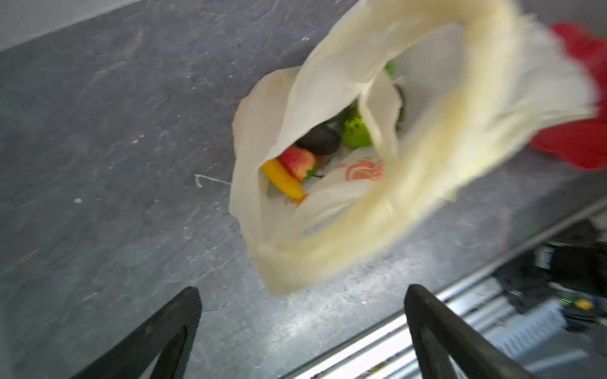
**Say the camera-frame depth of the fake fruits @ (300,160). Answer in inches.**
13.4 inches.

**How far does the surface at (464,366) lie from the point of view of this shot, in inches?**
2.4 inches.

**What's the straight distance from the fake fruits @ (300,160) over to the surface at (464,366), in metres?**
0.294 metres.

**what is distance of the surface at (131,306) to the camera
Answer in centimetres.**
33.9 centimetres.

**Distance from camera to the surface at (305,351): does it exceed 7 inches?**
Yes.

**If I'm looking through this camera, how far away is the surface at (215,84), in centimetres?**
40.5 centimetres.

